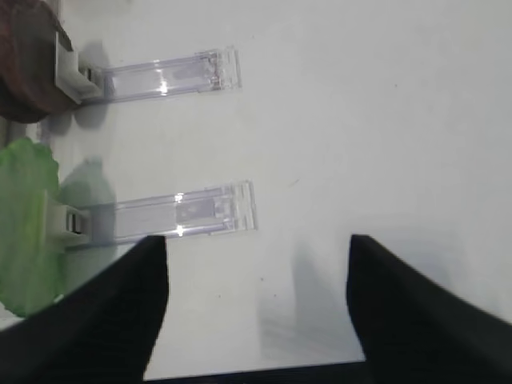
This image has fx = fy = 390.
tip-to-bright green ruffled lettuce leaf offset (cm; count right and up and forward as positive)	-13.9, -7.2, 10.2
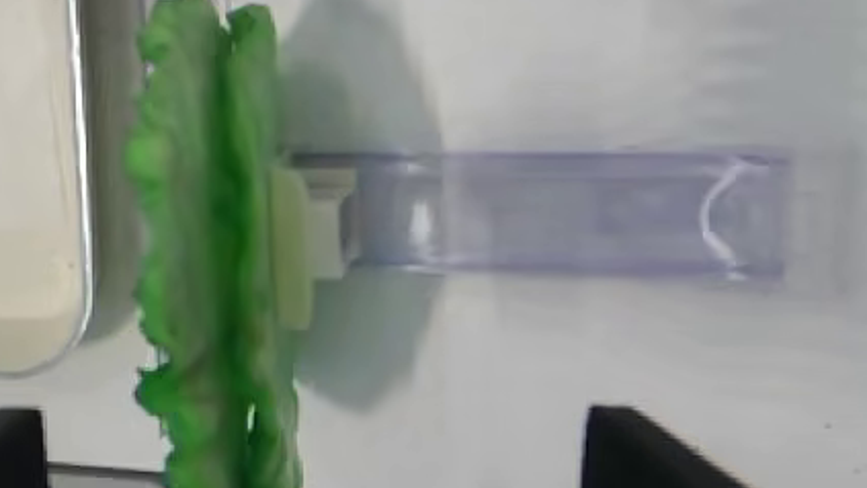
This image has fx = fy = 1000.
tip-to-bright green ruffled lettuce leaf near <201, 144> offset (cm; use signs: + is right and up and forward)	-2.0, 2.1, 7.7
